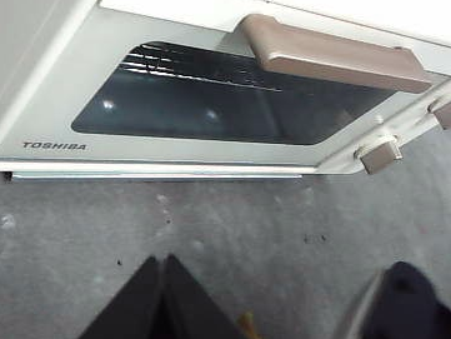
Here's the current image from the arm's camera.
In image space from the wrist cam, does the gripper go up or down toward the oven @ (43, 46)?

up

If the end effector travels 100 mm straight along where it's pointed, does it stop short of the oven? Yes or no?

yes

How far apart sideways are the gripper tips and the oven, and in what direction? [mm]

left 55

